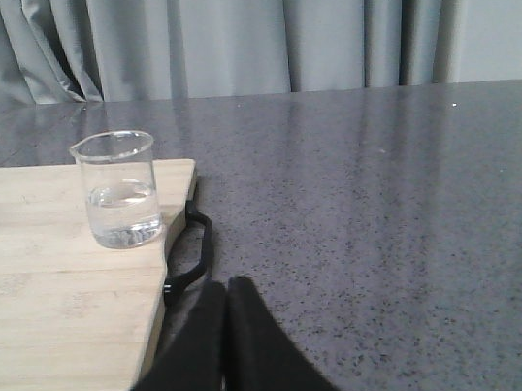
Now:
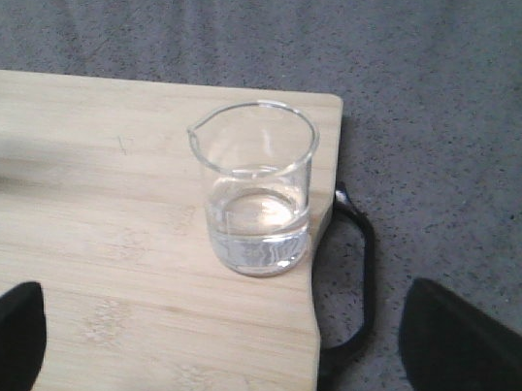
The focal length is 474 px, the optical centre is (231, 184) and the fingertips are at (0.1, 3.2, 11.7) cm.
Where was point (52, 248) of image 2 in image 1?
out of view
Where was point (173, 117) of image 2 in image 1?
[67, 182]
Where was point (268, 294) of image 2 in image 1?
[132, 255]
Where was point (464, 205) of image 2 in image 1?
[276, 209]
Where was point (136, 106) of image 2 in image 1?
[38, 179]
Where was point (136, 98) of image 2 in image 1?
[38, 175]
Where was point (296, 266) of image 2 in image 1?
[154, 239]
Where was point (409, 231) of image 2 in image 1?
[239, 226]
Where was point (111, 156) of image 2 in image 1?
[17, 206]
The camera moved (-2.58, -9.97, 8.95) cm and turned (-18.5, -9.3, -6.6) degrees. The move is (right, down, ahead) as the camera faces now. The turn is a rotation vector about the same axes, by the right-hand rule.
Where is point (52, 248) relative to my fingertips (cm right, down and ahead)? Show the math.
Match in image 1: out of view, so can't triangulate
Depth ~ 22.0 cm
Right of the camera = (x - centre x) * depth / focal length = (52 - 231) * 22.0 / 474 = -8.3 cm
Down from the camera = (y - centre y) * depth / focal length = (248 - 184) * 22.0 / 474 = 3.0 cm
From the fingertips = (right, down, depth) - fingertips = (-8.3, 3.0, 22.0) - (0.1, 3.2, 11.7) = (-8.4, -0.2, 10.3) cm
If I closed now, would that point be between the fingertips? no
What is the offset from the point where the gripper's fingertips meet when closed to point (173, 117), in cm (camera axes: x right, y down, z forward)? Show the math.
Match in image 1: (67, 182)
Lens distortion: small
Without the rotation = (67, 182) rotated by (18.5, 9.3, 6.6) degrees = (153, 11)
Shift in y = 11 - 117 = -106 px
Pixels from centre = 11 - 184 = -173 px
Depth = (focal length * move down - pixels from centre * move ahead) / shift = (474 * (-9.97) - (-173) * 8.95) / (-106) = (-4725.78 - (-1548.35)) / (-106) = -3177.43 / (-106) = 30.0 cm
Right of the camera = (x - centre x) * depth / focal length = (173 - 231) * 30.0 / 474 = -3.7 cm
Down from the camera = (y - centre y) * depth / focal length = (117 - 184) * 30.0 / 474 = -4.2 cm
From the fingertips = (right, down, depth) - fingertips = (-3.7, -4.2, 30.0) - (0.1, 3.2, 11.7) = (-3.8, -7.4, 18.3) cm
If I closed now, would that point be between the fingertips? no
